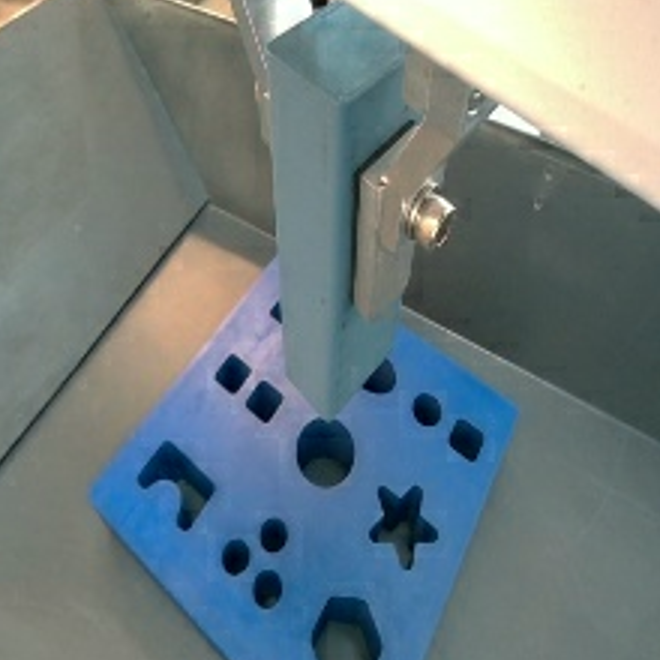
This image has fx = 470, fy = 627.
What is the Euclidean distance between the point at (640, 646) and the point at (280, 583)? Answer in metres.

Best guess: 0.258 m.

depth of the point at (562, 478)
Answer in metres.

The point at (562, 478) sits about 0.389 m away.

Which has the larger distance to the camera, the point at (280, 583) or the point at (361, 253)?

The point at (280, 583) sits farther back.

The point at (136, 28) and the point at (91, 493): which of them is farther from the lens?

I think the point at (136, 28).

